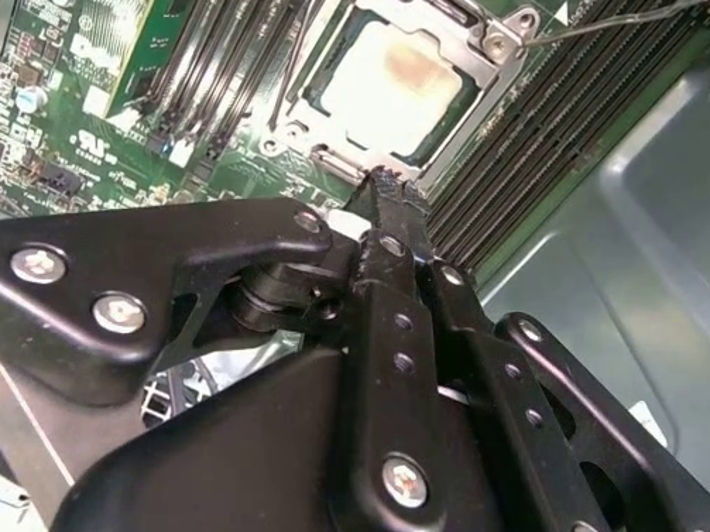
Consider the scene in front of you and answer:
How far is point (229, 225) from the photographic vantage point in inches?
3.88

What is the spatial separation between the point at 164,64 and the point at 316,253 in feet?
0.444

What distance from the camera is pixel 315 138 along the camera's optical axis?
0.222 metres

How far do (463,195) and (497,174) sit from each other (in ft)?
0.054

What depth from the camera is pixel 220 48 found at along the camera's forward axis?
20.5 cm

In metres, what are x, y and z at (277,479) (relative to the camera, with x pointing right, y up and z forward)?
(-0.009, -0.024, 0.064)

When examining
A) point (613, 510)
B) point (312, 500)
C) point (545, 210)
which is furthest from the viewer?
point (545, 210)

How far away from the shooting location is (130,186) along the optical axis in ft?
0.797

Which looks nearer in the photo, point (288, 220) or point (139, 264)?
point (139, 264)

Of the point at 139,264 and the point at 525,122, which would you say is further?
the point at 525,122

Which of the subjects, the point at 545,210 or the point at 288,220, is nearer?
the point at 288,220

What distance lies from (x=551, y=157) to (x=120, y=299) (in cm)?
19.8

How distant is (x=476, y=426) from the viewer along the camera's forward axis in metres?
0.088

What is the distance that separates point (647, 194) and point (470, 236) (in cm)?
7.3

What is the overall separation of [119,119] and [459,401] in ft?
0.555

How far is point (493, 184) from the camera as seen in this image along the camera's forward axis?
23.6 cm

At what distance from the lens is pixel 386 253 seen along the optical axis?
0.393 feet

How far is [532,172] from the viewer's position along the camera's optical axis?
23.2 centimetres

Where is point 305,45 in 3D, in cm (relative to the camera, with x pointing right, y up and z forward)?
(-1.8, 8.2, 20.5)

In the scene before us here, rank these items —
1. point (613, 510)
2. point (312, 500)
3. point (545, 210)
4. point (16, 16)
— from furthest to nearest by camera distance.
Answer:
point (545, 210) → point (16, 16) → point (613, 510) → point (312, 500)

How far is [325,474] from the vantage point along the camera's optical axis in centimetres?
6.8

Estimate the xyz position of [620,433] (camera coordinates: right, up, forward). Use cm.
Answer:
(4.6, -2.9, 10.0)

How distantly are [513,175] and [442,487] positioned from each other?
0.188 m
